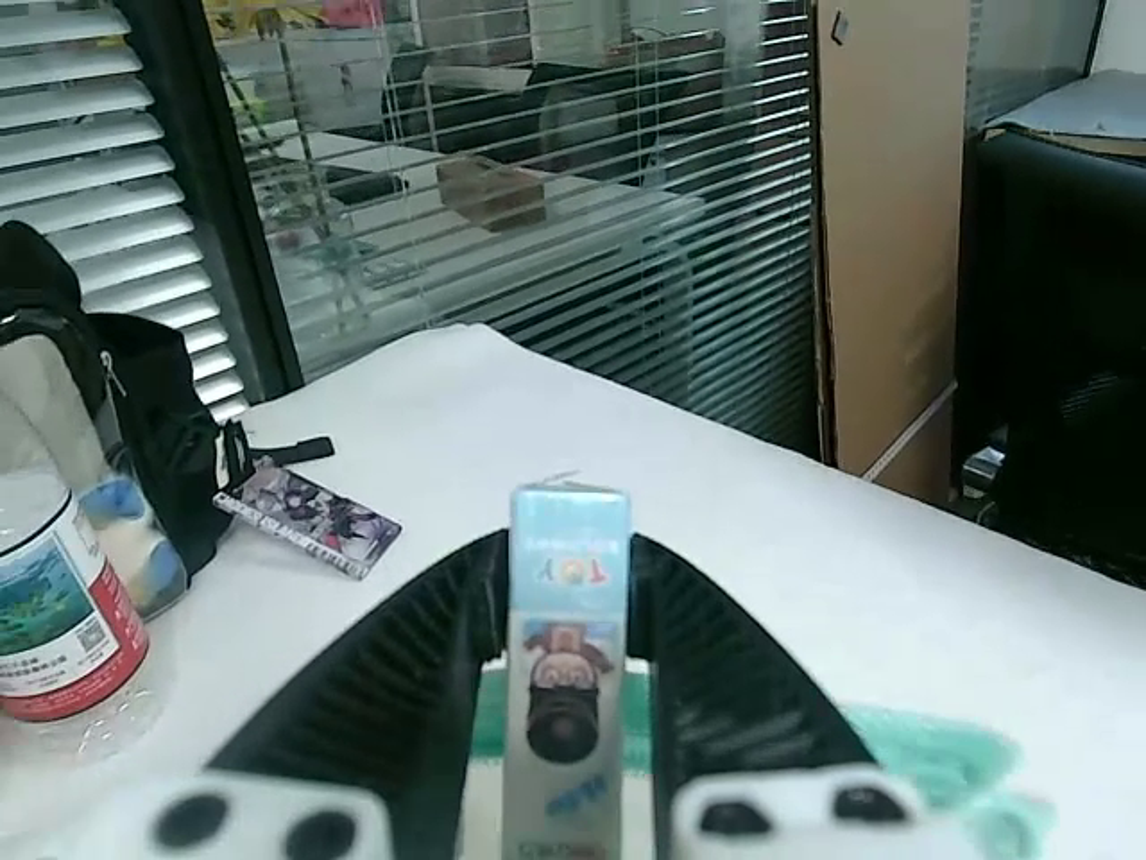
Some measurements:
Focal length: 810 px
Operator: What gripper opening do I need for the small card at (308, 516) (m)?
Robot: about 0.037 m
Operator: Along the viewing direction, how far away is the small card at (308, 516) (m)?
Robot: about 0.453 m
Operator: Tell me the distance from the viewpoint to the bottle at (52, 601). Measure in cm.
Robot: about 32.2 cm
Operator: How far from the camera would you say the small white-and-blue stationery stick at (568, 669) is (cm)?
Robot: about 12.8 cm
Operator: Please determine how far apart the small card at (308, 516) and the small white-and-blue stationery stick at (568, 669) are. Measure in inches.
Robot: about 14.2 in
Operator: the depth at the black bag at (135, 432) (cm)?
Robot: about 41.0 cm
